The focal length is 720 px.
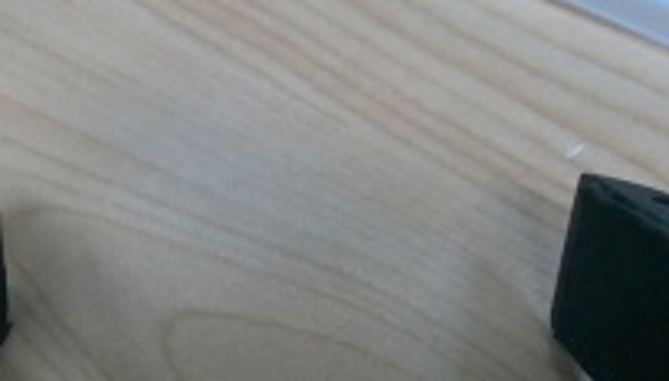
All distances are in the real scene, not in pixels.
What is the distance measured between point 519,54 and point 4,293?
0.314 feet

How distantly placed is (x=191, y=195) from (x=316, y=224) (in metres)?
0.02

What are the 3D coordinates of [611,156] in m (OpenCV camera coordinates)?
(0.044, -0.006, 0.126)

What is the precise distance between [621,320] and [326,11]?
0.07 m

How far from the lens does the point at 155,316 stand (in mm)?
100

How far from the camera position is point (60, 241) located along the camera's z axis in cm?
10.3

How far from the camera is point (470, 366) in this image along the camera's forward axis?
0.10m

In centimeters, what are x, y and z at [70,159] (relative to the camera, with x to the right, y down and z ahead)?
(-4.2, -0.5, 10.9)

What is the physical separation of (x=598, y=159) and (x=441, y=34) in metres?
0.03

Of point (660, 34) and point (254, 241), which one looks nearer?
point (254, 241)

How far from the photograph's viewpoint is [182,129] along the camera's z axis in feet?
0.38

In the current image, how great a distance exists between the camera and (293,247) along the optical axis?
10.9cm

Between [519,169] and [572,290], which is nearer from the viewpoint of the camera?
[572,290]

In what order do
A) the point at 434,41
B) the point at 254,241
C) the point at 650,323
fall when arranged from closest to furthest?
the point at 650,323 → the point at 254,241 → the point at 434,41

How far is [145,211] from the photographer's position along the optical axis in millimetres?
107

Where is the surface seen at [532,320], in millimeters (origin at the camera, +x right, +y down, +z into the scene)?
(28, 19, 110)

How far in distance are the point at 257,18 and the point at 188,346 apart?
0.200 feet

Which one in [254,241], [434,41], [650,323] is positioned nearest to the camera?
[650,323]

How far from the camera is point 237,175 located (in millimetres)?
113

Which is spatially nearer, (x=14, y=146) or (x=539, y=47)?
(x=14, y=146)

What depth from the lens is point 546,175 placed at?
0.401 ft

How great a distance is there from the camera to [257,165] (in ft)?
0.38
